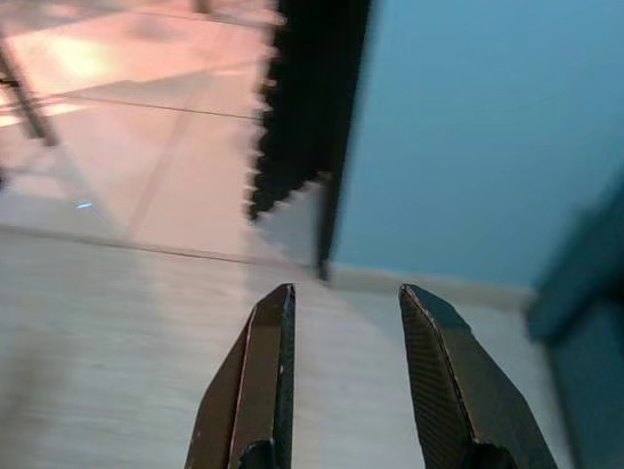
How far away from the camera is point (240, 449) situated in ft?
0.217

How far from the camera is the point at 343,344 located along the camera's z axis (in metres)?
0.944

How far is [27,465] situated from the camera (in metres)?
0.795

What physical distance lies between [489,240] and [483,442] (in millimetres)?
858

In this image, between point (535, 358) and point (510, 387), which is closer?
point (510, 387)

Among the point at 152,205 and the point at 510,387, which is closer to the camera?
the point at 510,387

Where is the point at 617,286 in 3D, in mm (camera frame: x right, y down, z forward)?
(516, 88, 780)

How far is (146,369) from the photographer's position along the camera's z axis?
87.9 cm

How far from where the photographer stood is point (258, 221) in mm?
1155

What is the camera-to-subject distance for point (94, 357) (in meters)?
0.885

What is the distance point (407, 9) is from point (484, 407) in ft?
1.950

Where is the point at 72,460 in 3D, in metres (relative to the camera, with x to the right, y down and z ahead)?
(-0.416, 0.392, 0.797)

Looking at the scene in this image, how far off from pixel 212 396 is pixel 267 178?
0.958 meters

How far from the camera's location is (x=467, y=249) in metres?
0.892

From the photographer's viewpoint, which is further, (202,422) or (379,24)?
(379,24)

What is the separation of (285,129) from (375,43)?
32.3cm

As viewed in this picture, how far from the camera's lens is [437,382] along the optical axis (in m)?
0.080

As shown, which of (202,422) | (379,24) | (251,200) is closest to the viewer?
(202,422)

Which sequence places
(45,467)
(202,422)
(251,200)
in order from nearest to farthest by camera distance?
1. (202,422)
2. (45,467)
3. (251,200)

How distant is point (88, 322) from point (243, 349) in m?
0.964

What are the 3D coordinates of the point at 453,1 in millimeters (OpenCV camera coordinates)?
(170, -279, 557)

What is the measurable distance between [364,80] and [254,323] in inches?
24.61

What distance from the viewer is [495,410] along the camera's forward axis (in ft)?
0.230
